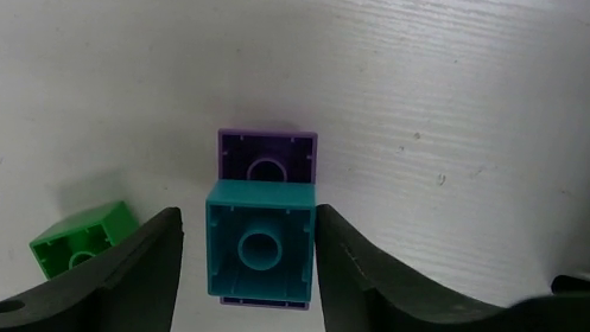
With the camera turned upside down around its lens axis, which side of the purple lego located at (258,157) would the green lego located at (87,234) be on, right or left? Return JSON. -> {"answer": "right"}
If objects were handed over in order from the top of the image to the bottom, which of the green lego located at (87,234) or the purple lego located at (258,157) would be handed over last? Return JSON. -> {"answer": "the green lego"}
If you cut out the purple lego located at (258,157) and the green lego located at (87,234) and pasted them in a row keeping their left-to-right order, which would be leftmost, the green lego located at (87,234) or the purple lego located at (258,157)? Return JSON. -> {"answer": "the green lego"}
